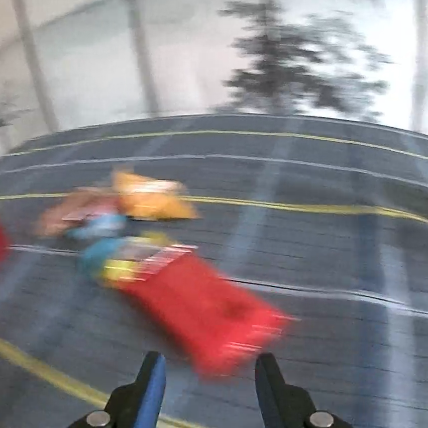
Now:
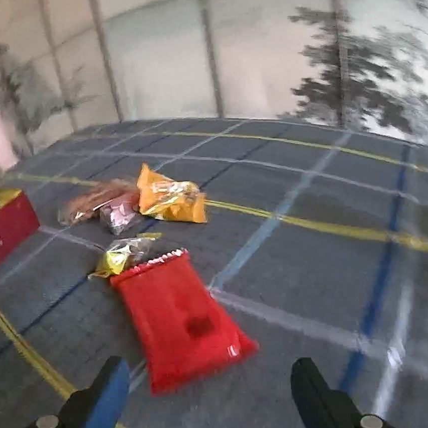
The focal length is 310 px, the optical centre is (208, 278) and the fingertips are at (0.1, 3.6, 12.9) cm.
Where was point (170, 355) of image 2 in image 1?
[214, 342]
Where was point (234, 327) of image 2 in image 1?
[263, 306]
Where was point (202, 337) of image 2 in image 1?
[238, 320]
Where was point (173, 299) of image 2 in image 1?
[196, 291]
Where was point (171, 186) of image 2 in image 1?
[151, 185]
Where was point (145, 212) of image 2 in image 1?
[128, 214]
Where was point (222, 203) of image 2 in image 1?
[198, 197]
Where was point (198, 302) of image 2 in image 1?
[221, 289]
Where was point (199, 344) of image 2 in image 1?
[238, 327]
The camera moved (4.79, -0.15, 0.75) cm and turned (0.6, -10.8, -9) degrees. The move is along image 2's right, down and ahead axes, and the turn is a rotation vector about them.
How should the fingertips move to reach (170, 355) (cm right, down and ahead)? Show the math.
Same point in image 1: (214, 342)
Lens distortion: small
Without the rotation = (214, 342) rotated by (-0.6, 10.8, 9) degrees = (263, 351)
Disparity in x = 263 - 170 = 93 px
Pixels from centre = 263 - 208 = 55 px
Depth = (focal length * move right - pixels from centre * move ahead) / disparity = (310 * 4.79 - 55 * 0.75) / 93 = (1484.9 - 41.25) / 93 = 1443.65 / 93 = 15.5 cm
Right of the camera = (x - centre x) * depth / focal length = (170 - 208) * 15.5 / 310 = -1.9 cm
Down from the camera = (y - centre y) * depth / focal length = (355 - 278) * 15.5 / 310 = 3.9 cm
From the fingertips = (right, down, depth) - fingertips = (-1.9, 3.9, 15.5) - (0.1, 3.6, 12.9) = (-2.0, 0.3, 2.6) cm
Between the fingers? no
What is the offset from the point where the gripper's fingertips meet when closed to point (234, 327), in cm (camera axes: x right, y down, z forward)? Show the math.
Same point in image 1: (263, 306)
Lens distortion: small
Without the rotation = (263, 306) rotated by (-0.6, 10.8, 9) degrees = (320, 324)
Disparity in x = 320 - 234 = 86 px
Pixels from centre = 320 - 208 = 112 px
Depth = (focal length * move right - pixels from centre * move ahead) / disparity = (310 * 4.79 - 112 * 0.75) / 86 = (1484.9 - 84) / 86 = 1400.9 / 86 = 16.3 cm
Right of the camera = (x - centre x) * depth / focal length = (234 - 208) * 16.3 / 310 = 1.4 cm
Down from the camera = (y - centre y) * depth / focal length = (327 - 278) * 16.3 / 310 = 2.6 cm
From the fingertips = (right, down, depth) - fingertips = (1.4, 2.6, 16.3) - (0.1, 3.6, 12.9) = (1.3, -1.0, 3.4) cm
Between the fingers? no
